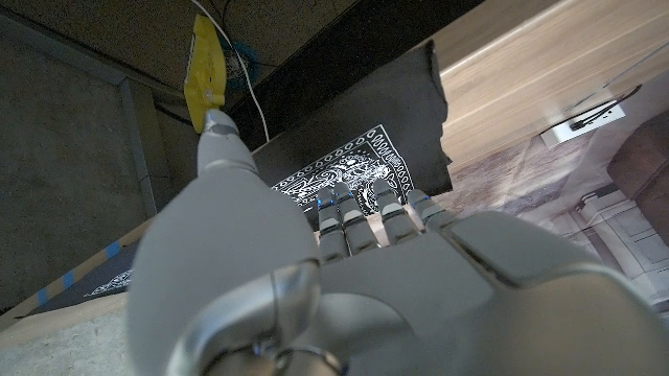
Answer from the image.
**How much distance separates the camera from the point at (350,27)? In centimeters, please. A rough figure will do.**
96 cm.

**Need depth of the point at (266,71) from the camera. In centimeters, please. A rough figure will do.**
115 cm.

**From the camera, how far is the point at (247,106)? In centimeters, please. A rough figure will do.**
115 cm.

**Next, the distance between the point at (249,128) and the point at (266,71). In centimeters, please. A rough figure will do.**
28 cm.

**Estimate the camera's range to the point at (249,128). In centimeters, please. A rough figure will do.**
113 cm.

